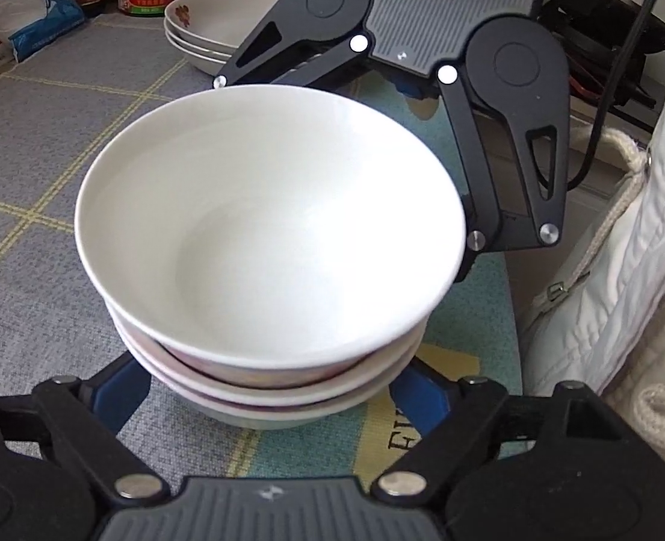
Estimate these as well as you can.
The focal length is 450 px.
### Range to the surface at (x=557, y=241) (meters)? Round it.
Depth: 0.15m.

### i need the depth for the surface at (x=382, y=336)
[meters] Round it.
Close to 0.10m.

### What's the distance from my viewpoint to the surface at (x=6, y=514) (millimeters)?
Estimated at 43mm.

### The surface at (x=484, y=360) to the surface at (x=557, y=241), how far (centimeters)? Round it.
Roughly 9cm in a straight line.

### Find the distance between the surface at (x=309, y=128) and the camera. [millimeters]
Its depth is about 157mm.

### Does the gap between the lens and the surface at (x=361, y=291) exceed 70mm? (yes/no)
yes

